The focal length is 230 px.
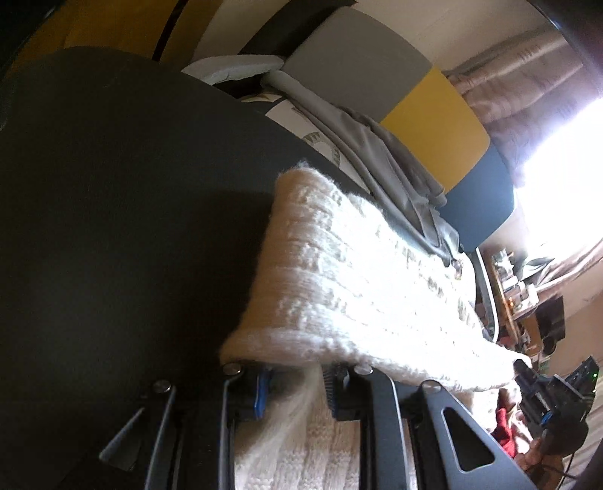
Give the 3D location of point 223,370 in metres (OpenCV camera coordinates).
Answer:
(-0.028, 0.041, 0.079)

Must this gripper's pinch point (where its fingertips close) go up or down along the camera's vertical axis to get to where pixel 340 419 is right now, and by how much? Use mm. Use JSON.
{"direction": "down", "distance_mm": 23}

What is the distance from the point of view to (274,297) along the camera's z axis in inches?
4.08

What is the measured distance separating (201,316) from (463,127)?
3.207 ft

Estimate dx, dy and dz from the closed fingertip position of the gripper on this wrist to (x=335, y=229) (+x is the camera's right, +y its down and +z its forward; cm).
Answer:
(2.4, -5.5, 0.9)

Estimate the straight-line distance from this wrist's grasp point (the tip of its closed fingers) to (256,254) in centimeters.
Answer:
5.3

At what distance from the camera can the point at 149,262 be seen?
0.358 ft

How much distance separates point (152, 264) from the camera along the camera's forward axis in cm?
11.0

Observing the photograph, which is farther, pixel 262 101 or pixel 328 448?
pixel 262 101

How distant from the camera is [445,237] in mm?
673

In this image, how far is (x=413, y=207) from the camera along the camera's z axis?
0.591 meters

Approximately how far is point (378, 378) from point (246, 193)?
0.156 m

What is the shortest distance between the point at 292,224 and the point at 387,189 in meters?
0.526

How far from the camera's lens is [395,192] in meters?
0.568

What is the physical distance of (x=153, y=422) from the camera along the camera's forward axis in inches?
1.93

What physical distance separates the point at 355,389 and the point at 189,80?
1.185 ft

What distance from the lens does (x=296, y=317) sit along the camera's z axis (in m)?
0.097

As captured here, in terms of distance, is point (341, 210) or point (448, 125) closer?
point (341, 210)

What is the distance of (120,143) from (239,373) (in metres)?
0.183

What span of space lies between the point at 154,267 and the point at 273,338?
3.00 inches

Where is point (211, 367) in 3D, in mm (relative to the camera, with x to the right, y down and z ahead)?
(-43, 53, 104)

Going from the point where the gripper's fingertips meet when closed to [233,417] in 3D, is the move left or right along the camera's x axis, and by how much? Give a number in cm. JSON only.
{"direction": "left", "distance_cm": 2.1}

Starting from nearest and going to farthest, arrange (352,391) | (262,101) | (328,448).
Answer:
1. (352,391)
2. (328,448)
3. (262,101)

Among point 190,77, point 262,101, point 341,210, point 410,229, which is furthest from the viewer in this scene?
point 410,229

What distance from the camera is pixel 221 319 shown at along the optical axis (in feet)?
0.394

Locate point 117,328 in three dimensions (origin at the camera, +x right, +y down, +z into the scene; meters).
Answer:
(-0.086, 0.032, 0.085)

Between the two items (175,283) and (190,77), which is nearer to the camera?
(175,283)
